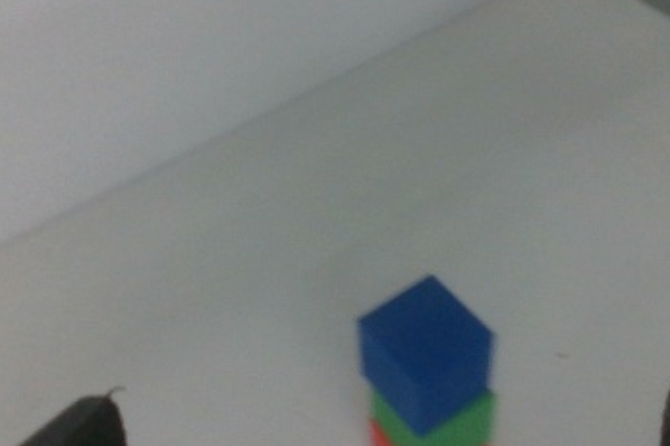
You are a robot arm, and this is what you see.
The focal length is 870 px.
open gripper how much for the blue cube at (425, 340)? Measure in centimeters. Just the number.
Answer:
6.5
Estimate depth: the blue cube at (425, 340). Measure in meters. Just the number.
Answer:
0.429
